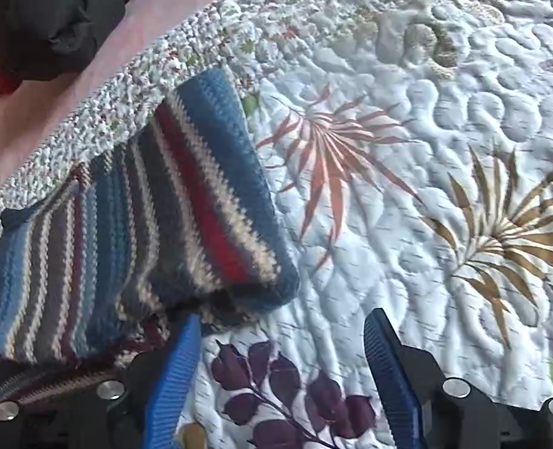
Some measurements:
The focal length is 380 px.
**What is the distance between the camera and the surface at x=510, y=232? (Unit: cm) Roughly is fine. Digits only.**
15

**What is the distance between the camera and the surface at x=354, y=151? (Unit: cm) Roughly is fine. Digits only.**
20

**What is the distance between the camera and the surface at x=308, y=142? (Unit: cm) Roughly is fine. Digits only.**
22

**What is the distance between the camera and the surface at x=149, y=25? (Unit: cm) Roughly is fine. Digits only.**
39

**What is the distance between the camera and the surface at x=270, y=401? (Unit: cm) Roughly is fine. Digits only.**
17

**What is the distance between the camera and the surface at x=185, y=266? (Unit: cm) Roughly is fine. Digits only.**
19

